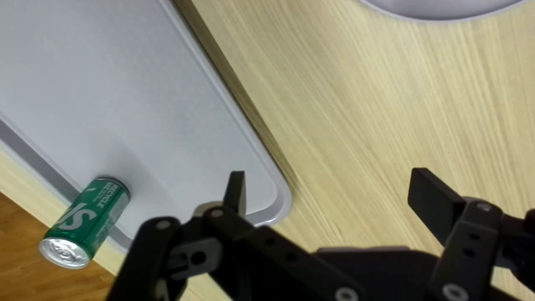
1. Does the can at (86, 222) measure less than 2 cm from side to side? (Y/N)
N.
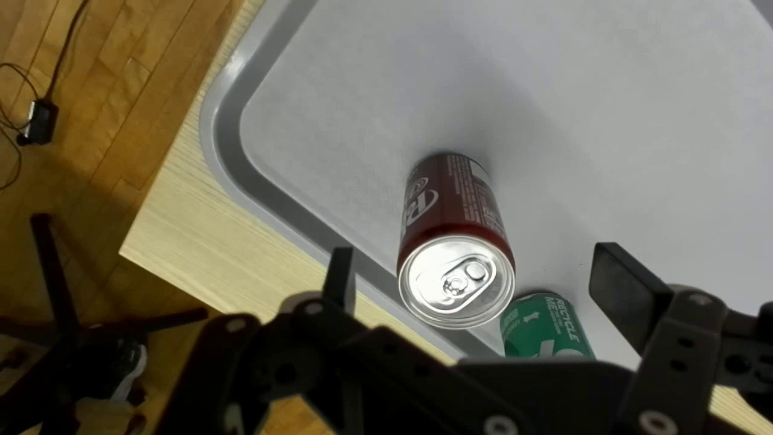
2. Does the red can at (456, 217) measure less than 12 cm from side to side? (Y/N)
Y.
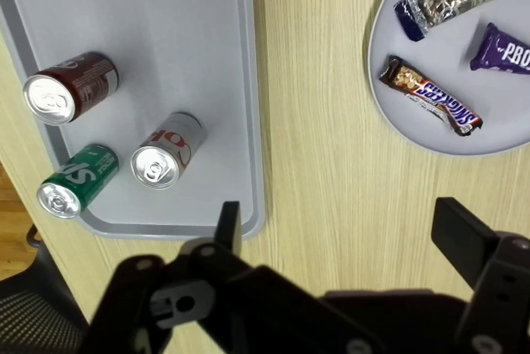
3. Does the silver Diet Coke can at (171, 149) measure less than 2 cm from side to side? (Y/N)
N.
